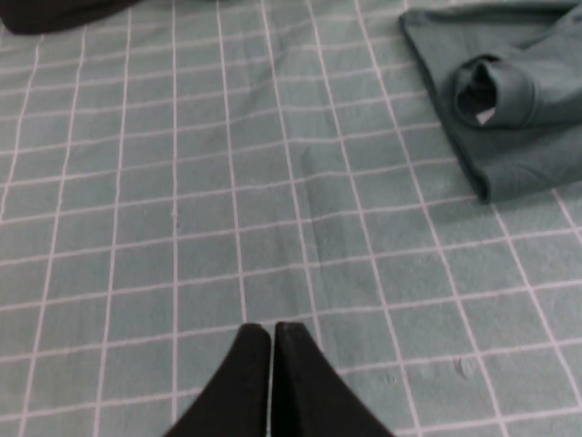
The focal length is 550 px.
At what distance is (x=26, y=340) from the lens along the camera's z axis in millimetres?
370

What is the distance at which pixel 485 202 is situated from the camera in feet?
1.364

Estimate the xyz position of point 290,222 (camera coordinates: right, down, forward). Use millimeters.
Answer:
(0, 3, 420)

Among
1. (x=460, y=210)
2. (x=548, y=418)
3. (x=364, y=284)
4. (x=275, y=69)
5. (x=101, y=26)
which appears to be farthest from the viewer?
(x=101, y=26)

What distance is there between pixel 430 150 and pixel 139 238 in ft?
0.797

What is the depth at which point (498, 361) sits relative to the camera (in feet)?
1.138

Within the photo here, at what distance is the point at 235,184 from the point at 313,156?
6.9 centimetres

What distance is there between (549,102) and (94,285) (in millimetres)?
353

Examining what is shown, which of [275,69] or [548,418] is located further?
[275,69]

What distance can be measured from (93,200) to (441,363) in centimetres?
29.2

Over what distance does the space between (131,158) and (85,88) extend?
11.5 cm

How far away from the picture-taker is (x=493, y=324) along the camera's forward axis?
36.2 centimetres

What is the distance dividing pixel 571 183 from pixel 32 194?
428 millimetres

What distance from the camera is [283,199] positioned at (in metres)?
0.433

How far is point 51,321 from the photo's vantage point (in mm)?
378

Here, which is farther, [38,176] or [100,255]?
[38,176]

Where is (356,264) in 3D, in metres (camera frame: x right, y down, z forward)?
(0.046, 0.033, 0.394)

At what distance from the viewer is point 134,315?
37.8 cm

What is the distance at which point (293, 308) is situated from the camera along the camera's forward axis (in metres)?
0.375

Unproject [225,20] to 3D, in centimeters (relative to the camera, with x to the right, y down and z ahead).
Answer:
(-6.9, -20.8, 57.7)

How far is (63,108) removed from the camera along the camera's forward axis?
20.11 inches

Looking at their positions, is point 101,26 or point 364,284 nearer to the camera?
point 364,284

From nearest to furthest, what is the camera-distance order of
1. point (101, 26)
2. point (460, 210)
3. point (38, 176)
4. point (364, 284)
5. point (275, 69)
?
point (364, 284) → point (460, 210) → point (38, 176) → point (275, 69) → point (101, 26)
